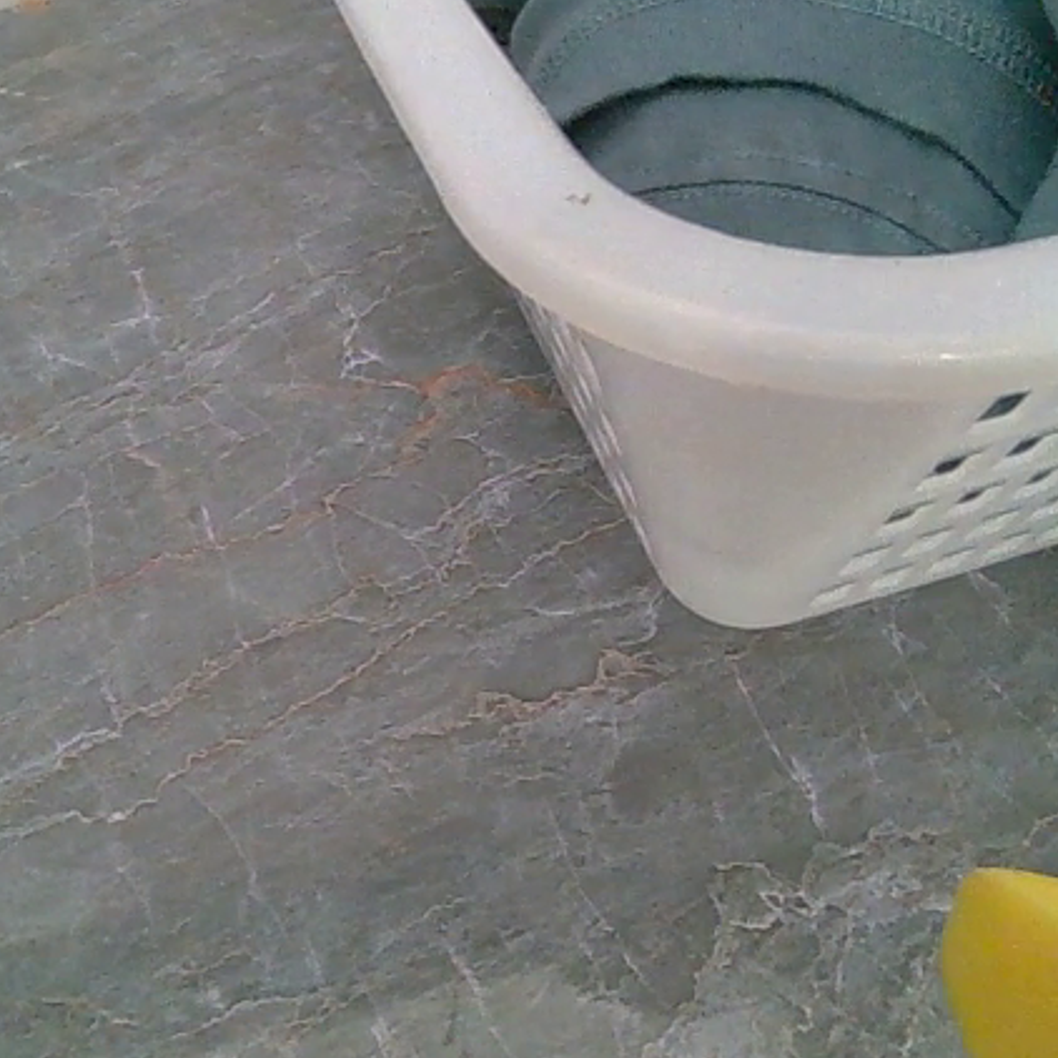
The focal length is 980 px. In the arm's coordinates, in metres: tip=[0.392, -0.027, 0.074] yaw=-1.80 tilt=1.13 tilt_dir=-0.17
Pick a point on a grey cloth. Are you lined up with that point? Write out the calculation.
Grey cloth: pixel (828, 104)
Going straight down, the gripper lands at: (499, 1051)
Offset right in the image ≈ 0.069 m
Offset up in the image ≈ 0.149 m
Image right, in the arm's axes = (cos(yaw), sin(yaw)) = (cos(-1.80), sin(-1.80)) = (-0.227, -0.974)
Image up, in the arm's axes = (-sin(yaw), cos(yaw)) = (0.974, -0.227)
Move = offset right · image right + offset up · image up = 0.069 · (-0.227, -0.974) + 0.149 · (0.974, -0.227) = (0.129, -0.101) m
New position = tip + move = (0.392, -0.027) + (0.129, -0.101) = (0.521, -0.128) m
Distance to move = √(0.129² + (-0.101)²) = 0.164 m
Lined up (within 0.02 m)? 0.164 ≥ 0.02, so no
